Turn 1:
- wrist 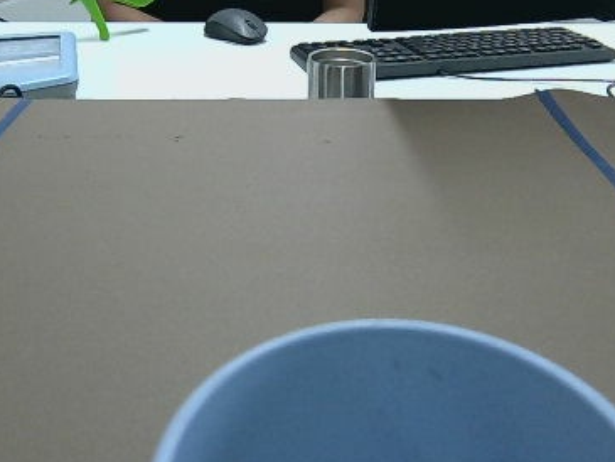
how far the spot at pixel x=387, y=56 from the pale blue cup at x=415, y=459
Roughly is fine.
Roughly 90 cm in a straight line.
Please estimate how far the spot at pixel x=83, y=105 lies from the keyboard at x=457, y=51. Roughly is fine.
61 cm
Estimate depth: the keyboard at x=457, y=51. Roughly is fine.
The camera is 104 cm from the keyboard at x=457, y=51.
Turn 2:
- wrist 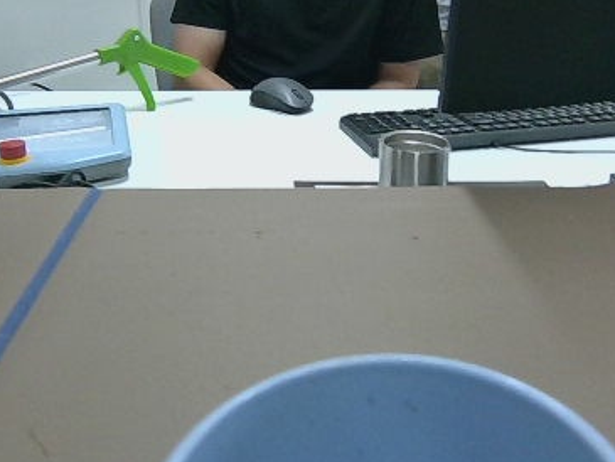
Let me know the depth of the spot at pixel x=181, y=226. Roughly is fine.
Roughly 52 cm from the viewpoint.
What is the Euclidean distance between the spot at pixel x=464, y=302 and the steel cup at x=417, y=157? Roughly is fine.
Approximately 21 cm.
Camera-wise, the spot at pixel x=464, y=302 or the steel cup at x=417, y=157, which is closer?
Looks like the spot at pixel x=464, y=302.
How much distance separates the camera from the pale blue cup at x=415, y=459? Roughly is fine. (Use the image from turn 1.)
16 cm, roughly.
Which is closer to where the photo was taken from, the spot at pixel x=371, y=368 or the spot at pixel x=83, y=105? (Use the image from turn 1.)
The nearer one is the spot at pixel x=371, y=368.
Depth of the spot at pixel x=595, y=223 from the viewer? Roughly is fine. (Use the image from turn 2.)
About 53 cm.
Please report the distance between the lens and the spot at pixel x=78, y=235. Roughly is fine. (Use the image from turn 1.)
41 cm.
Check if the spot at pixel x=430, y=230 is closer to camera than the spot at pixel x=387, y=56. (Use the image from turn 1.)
Yes
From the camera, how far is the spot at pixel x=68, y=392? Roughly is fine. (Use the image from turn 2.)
That's 36 cm.
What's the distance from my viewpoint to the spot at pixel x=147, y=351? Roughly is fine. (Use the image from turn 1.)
Approximately 32 cm.
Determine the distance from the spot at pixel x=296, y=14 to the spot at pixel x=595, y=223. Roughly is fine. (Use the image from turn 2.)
99 cm
